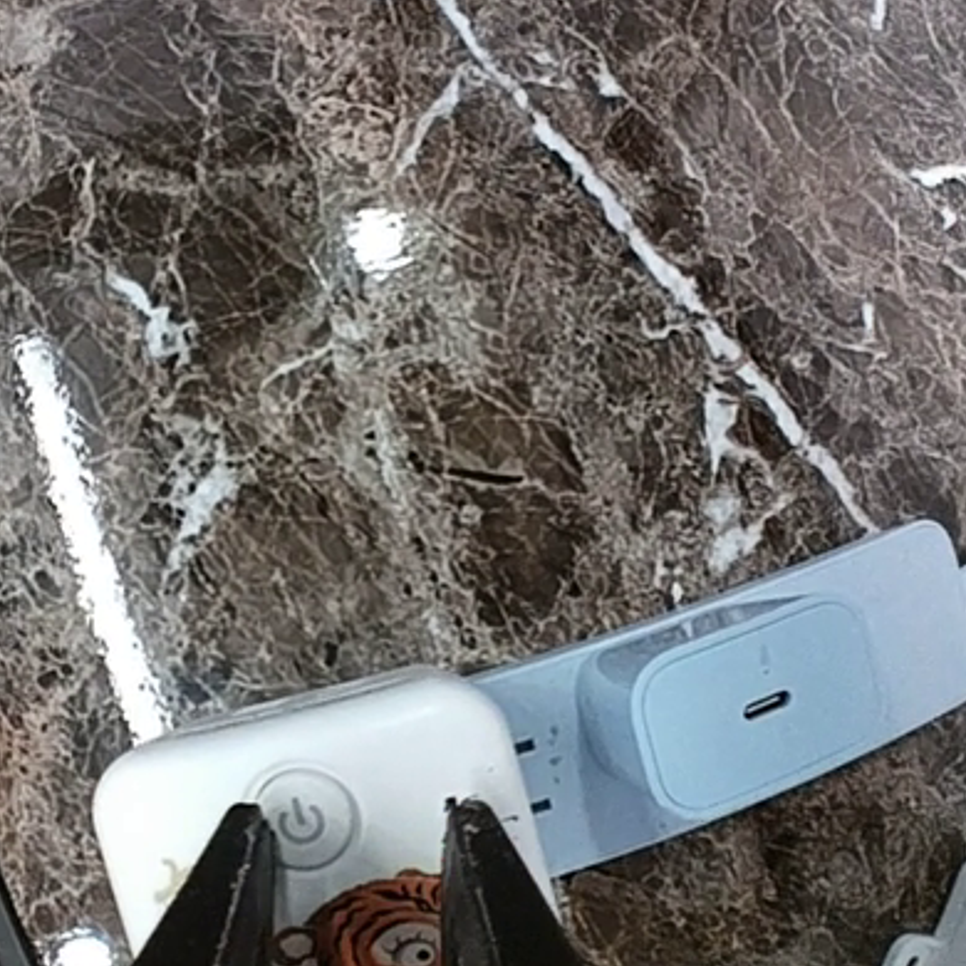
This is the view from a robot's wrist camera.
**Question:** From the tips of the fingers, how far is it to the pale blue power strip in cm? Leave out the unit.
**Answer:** 4.7

